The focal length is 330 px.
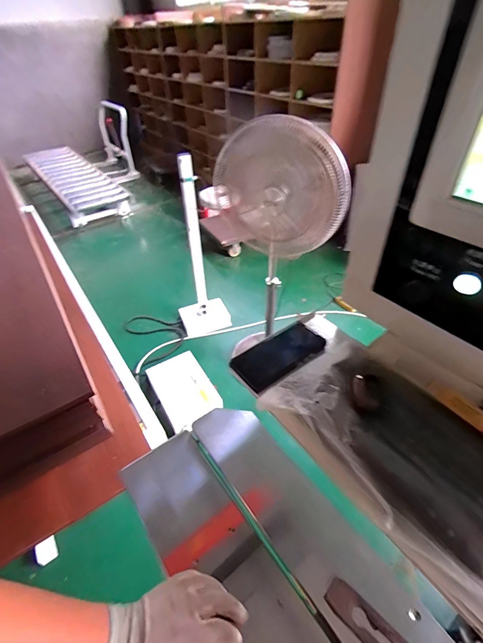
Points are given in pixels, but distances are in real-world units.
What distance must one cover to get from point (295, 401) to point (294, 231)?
93.0 centimetres

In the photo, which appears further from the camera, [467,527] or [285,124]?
[285,124]

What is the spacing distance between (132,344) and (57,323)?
105.6cm

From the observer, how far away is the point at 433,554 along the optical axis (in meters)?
0.329

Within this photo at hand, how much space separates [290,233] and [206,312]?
3.466 feet

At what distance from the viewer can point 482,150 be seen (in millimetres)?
359

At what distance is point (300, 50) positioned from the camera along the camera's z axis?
7.296 ft

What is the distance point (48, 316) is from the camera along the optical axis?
131.2cm

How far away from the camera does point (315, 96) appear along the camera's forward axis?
93.00 inches

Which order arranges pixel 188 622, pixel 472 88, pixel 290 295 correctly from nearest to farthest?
pixel 472 88
pixel 188 622
pixel 290 295

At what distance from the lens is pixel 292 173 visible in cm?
110.7

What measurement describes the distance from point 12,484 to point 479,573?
2.970 feet

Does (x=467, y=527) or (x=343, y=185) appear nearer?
(x=467, y=527)

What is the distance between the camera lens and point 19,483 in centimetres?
78.9

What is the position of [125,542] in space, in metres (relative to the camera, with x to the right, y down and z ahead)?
(-0.482, 0.918, 1.358)

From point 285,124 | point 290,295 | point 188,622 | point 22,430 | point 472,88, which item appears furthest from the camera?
point 290,295

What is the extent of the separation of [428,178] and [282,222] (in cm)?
83.2

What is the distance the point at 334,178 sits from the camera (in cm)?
106.9

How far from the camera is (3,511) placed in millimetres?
883

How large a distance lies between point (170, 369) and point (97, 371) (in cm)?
56.6

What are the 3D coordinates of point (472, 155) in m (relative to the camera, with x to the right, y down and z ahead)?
(0.259, -0.186, 0.367)

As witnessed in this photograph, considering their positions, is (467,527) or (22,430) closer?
(467,527)

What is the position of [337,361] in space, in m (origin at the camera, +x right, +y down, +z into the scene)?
(0.149, 0.062, 0.506)
